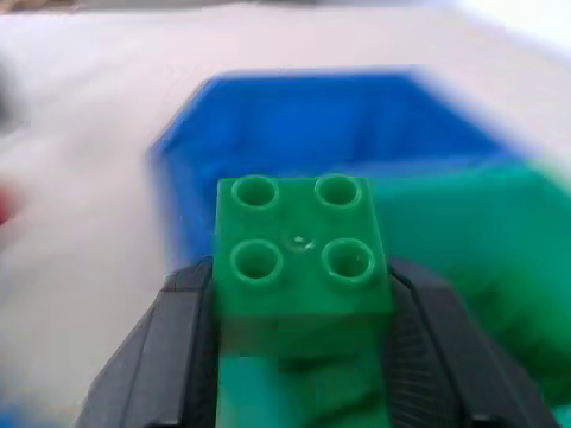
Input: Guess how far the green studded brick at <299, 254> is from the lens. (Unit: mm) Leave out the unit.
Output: 87
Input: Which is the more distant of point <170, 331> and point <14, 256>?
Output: point <14, 256>
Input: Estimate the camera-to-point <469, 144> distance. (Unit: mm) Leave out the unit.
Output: 264
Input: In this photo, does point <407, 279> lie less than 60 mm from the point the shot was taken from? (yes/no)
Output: no
